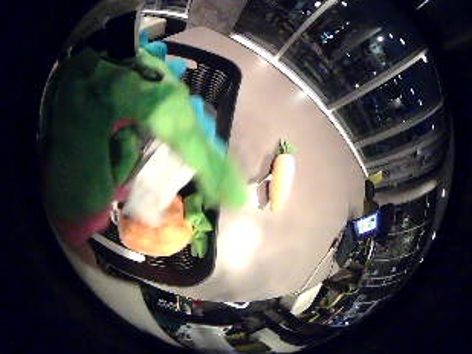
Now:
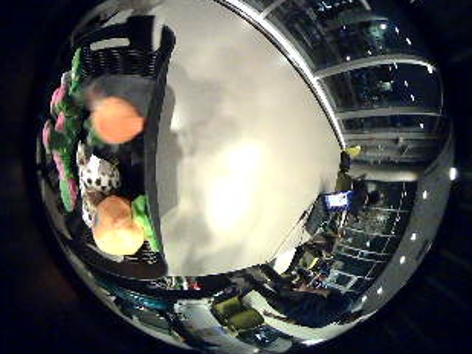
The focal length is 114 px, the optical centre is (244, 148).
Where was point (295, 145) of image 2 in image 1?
[322, 170]
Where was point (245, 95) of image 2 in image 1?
[278, 125]
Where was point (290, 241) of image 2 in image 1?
[320, 274]
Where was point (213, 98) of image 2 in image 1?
[254, 125]
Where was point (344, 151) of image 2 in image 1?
[368, 180]
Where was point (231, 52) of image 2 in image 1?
[264, 91]
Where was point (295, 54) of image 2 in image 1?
[309, 91]
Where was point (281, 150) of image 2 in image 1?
[311, 174]
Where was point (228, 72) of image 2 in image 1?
[263, 106]
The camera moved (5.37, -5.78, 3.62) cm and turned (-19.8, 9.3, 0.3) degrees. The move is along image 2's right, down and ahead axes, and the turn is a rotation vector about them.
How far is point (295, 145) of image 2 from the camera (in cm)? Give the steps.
Match in image 1: (322, 170)
Lens distortion: too large to triangulate
Depth by eye ≈ 47.2 cm
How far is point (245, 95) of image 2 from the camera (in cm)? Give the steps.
Match in image 1: (278, 125)
Lens distortion: small
With the camera's turn undone = (278, 125) rotated by (19.8, -9.3, -0.3) degrees = (262, 81)
Shift in x = 262 - 245 = 17 px
Pixels from centre = 262 - 244 = 18 px
Depth = (focal length × move right - pixels from centre × move ahead) / shift = (114 × 5.37 - 18 × 3.62) / 17 = (612.18 - 65.16) / 17 = 547.02 / 17 = 32.2 cm
